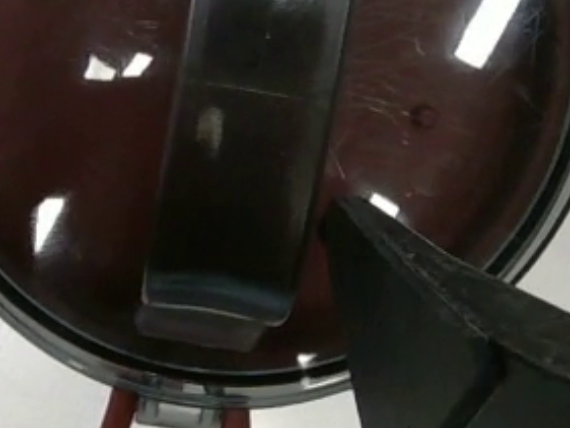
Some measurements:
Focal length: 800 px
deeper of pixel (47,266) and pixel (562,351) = pixel (47,266)
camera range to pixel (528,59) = 6.6 inches
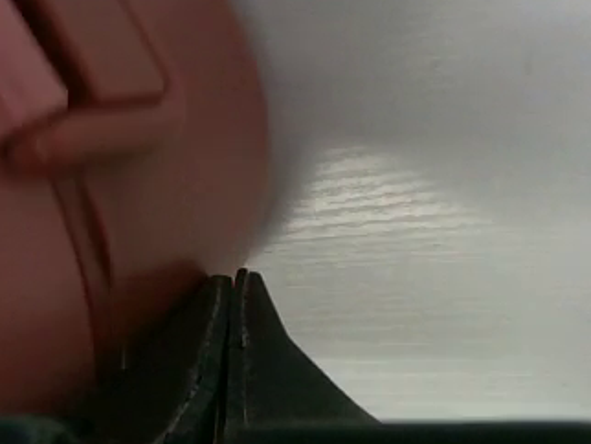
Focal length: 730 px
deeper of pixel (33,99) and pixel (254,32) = pixel (254,32)
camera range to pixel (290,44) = 7.0 inches
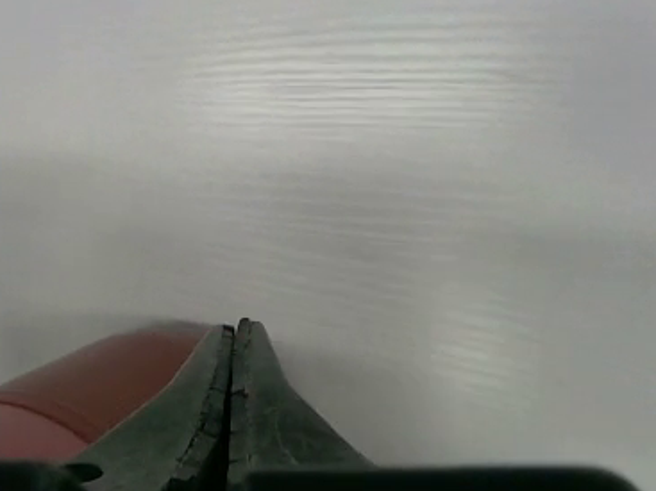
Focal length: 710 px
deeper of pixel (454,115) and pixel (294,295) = pixel (294,295)
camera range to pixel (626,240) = 9.1 inches
